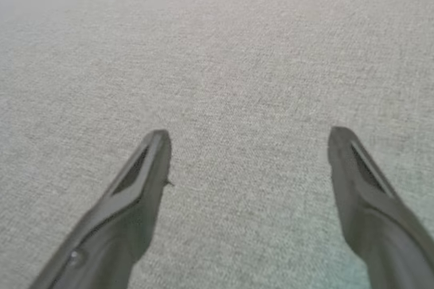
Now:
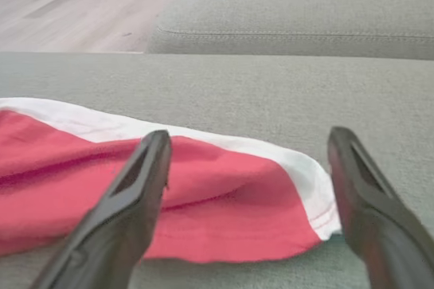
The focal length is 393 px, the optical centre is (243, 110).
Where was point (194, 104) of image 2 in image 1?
[429, 56]
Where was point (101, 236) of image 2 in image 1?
on the gripper
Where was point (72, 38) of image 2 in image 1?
out of view
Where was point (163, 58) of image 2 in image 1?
out of view
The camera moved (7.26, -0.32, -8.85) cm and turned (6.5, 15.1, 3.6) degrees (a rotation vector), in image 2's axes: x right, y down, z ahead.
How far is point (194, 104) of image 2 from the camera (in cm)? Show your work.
Same point in image 1: (429, 56)
Lens distortion: small
Without the rotation = (429, 56) rotated by (-6.5, -15.1, -3.6) degrees = (311, 96)
Parallax in x = 311 − 194 = 117 px
Pixels from centre = 311 − 243 = 68 px
Depth = (focal length × move right − pixels from centre × move ahead) ÷ parallax = (393 × 7.26 − 68 × (-8.85)) ÷ 117 = (2853.18 − (-601.8)) ÷ 117 = 3454.98 ÷ 117 = 29.5 cm
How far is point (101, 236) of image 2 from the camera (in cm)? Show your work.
Same point in image 1: it moves with the camera, so can't triangulate
Depth by eye ≈ 7.4 cm
